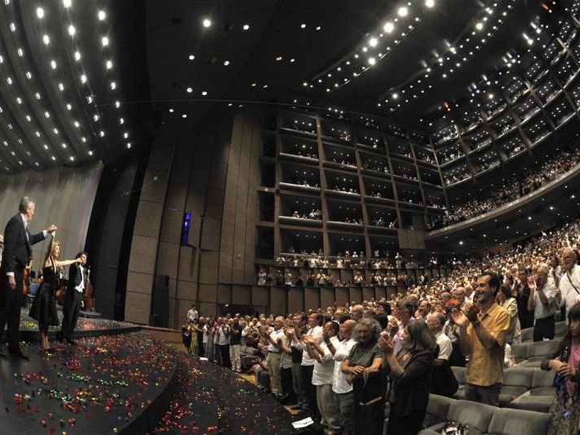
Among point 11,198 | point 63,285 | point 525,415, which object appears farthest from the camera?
point 11,198

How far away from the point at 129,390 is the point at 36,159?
1310 cm

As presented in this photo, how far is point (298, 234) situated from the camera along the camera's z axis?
2291cm

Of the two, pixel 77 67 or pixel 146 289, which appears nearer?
pixel 77 67

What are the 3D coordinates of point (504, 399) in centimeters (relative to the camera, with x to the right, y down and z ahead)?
(179, 152, 366)

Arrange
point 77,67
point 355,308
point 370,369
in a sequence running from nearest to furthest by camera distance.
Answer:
point 370,369
point 355,308
point 77,67

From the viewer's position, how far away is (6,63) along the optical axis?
9.97 m

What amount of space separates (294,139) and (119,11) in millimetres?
14299

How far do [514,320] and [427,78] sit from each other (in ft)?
72.9

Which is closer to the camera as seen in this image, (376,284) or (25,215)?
(25,215)

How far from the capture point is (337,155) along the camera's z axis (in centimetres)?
2645

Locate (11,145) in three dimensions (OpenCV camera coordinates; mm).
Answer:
(-8033, -2062, 12486)

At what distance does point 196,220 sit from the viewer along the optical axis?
17.3m

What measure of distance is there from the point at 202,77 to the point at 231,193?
6.32 meters

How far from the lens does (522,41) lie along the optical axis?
23.4 m

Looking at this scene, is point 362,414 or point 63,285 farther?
point 63,285

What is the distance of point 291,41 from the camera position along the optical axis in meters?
15.0

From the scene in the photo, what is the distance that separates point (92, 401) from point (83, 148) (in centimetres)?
1326

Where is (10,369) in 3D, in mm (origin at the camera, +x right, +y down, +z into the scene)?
(-1879, 1019, 2912)

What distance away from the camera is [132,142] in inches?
619

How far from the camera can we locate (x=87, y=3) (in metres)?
9.26

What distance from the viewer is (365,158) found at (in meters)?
27.0

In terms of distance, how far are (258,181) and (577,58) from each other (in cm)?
1709
